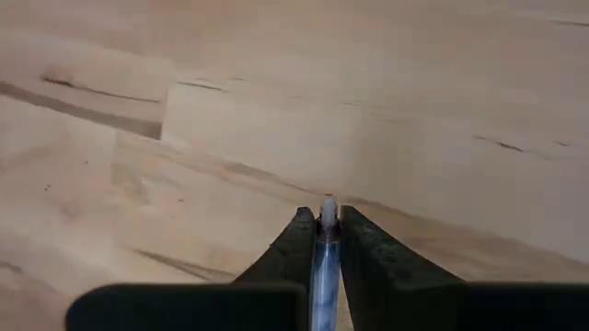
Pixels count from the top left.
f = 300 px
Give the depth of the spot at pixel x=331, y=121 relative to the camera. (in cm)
14.1 cm

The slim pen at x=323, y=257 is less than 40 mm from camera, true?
Nope

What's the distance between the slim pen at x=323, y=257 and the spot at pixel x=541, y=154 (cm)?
9.9 cm

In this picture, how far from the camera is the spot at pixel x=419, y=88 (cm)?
13.0 cm

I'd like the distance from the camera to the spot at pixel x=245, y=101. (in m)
0.153 m

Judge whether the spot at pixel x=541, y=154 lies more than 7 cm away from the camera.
Yep

